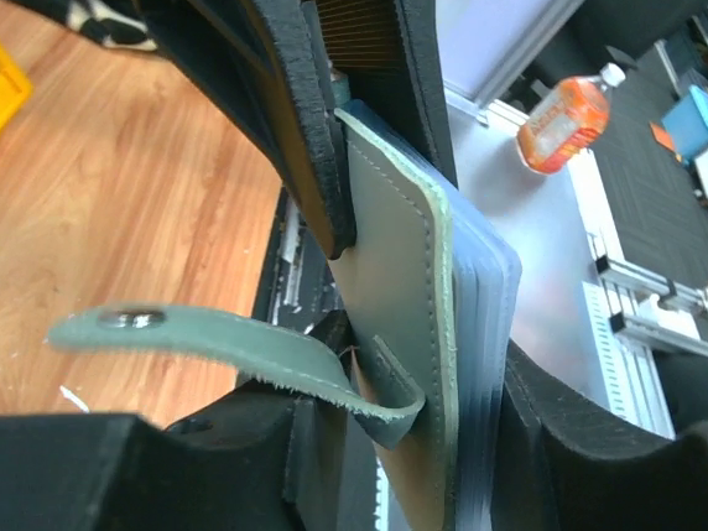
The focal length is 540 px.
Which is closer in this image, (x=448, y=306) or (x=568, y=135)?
(x=448, y=306)

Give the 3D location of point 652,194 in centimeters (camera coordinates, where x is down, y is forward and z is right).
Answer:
(-44.4, 313.6, 187.4)

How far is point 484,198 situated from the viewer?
794 millimetres

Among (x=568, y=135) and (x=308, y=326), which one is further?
(x=568, y=135)

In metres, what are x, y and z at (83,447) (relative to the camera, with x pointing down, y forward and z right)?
(0.012, 0.036, -0.017)

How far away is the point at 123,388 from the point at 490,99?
733mm

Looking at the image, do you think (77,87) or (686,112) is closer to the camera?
(77,87)

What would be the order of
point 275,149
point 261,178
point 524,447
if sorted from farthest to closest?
1. point 261,178
2. point 275,149
3. point 524,447

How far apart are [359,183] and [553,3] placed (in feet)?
2.727

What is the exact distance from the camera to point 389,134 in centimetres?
11.2

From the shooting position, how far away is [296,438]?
0.077m

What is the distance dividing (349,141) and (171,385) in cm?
40.7

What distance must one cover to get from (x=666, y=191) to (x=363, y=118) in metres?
3.786

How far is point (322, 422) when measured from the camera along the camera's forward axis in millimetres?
93

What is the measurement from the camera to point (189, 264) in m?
0.525

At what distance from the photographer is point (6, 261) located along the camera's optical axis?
1.505ft

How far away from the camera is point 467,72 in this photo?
0.889 m

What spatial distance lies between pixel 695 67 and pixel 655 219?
215.5 centimetres

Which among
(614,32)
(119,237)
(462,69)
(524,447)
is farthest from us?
(614,32)

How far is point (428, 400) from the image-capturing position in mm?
94

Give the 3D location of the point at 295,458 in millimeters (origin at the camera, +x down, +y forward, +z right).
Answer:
(26, 74, -8)

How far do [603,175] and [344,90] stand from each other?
126.82 inches

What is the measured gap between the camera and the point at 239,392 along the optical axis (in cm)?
9.5
